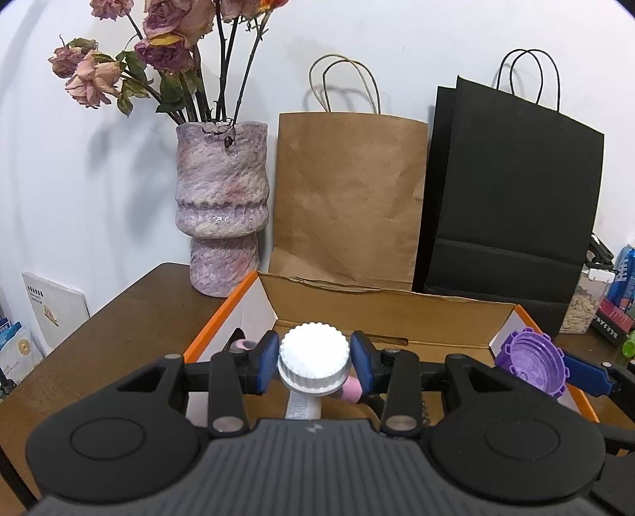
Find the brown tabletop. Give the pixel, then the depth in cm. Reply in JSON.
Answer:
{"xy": [119, 318], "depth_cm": 32.8}

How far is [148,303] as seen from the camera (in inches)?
14.58

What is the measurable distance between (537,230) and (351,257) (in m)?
0.26

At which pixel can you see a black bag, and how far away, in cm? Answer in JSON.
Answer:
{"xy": [512, 191], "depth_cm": 29.3}

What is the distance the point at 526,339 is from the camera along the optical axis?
0.15m

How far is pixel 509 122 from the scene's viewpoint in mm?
267

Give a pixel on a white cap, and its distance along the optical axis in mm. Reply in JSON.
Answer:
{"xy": [314, 351], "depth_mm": 140}

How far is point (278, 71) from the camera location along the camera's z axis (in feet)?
1.23

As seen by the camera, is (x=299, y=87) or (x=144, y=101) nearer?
(x=299, y=87)

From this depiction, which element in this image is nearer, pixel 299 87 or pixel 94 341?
pixel 94 341

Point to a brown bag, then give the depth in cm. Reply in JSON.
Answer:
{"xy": [349, 195], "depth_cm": 37.0}

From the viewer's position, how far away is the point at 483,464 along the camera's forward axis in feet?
0.13

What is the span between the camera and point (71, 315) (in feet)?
2.15

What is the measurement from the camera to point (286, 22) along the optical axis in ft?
1.11

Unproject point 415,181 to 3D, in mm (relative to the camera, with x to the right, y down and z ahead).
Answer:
(127, -107, 354)

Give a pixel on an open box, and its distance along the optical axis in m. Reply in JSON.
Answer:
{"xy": [397, 314], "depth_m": 0.331}

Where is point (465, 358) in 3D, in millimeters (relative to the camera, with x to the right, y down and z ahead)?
(54, 34, 94)

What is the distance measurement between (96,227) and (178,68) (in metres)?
0.47

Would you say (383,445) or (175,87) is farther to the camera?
(175,87)

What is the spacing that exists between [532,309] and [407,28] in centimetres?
44.5

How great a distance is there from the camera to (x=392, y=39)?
330 millimetres

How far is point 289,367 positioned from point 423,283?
268 millimetres

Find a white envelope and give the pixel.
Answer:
(56,306)
